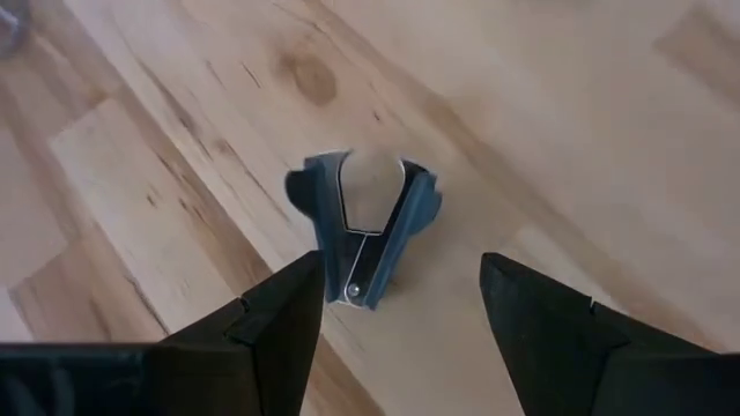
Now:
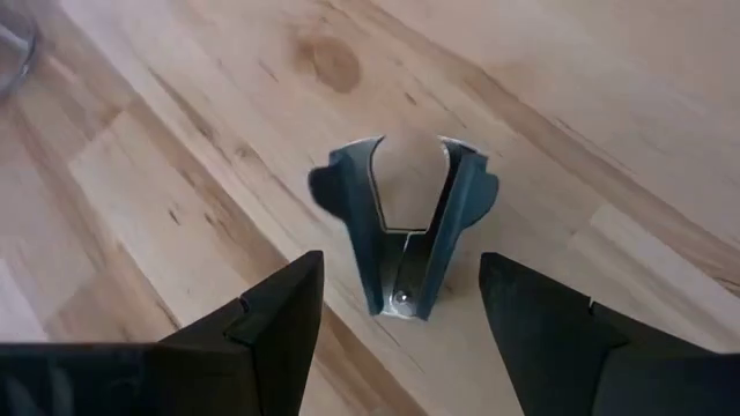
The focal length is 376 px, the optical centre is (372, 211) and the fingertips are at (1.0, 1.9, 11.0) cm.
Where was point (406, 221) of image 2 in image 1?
[364, 224]
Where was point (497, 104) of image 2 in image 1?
[449, 130]
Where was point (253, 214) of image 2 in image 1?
[226, 204]
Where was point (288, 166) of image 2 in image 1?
[262, 165]
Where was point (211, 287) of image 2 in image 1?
[180, 266]
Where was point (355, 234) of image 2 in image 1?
[321, 232]
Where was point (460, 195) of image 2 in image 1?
[411, 207]
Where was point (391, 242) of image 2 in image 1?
[353, 242]
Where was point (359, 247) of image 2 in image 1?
[323, 244]
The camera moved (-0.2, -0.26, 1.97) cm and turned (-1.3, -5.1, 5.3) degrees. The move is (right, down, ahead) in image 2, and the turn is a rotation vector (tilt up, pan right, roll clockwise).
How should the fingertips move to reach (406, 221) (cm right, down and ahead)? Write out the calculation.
In image 1: (364, 224)
Lens distortion: small
With the camera's turn undone = (364, 224) rotated by (1.3, 5.1, -5.3) degrees = (398, 215)
Disparity in x = 398 - 406 = -8 px, too small to triangulate
Depth by eye ≈ 13.4 cm
Right of the camera = (x - centre x) · depth / focal length = (406 - 372) · 13.4 / 376 = 1.2 cm
Down from the camera = (y - centre y) · depth / focal length = (221 - 211) · 13.4 / 376 = 0.4 cm
Offset = (right, down, depth) - fingertips = (1.2, 0.4, 13.4) - (1.0, 1.9, 11.0) = (0.2, -1.5, 2.4) cm
Would closing now pinch that exact spot? no
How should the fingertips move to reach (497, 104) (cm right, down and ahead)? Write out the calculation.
In image 1: (449, 130)
Lens distortion: small
With the camera's turn undone = (449, 130) rotated by (1.3, 5.1, -5.3) degrees = (477, 111)
Disparity in x = 477 - 497 = -20 px
Pixels from centre = 477 - 372 = 105 px
Depth = (focal length · move right - pixels from centre · move ahead) / disparity = (376 · (-0.2) - 105 · 1.97) / (-20) = (-75.2 - 206.85) / (-20) = -282.05 / (-20) = 14.1 cm
Right of the camera = (x - centre x) · depth / focal length = (497 - 372) · 14.1 / 376 = 4.7 cm
Down from the camera = (y - centre y) · depth / focal length = (104 - 211) · 14.1 / 376 = -4.0 cm
Offset = (right, down, depth) - fingertips = (4.7, -4.0, 14.1) - (1.0, 1.9, 11.0) = (3.7, -5.9, 3.1) cm
Would closing now pinch that exact spot? no
